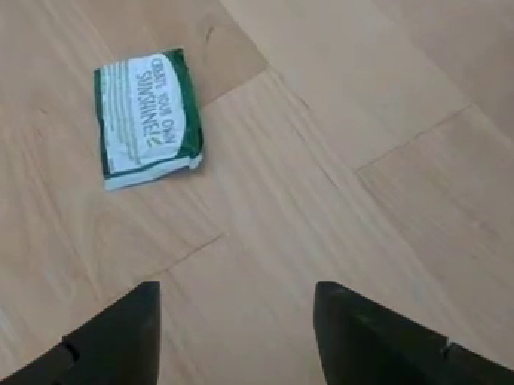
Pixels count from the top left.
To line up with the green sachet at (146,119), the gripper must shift left.
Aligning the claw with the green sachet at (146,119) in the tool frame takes 26mm to the left and 29mm up.
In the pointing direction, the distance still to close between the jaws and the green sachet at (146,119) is 79mm.
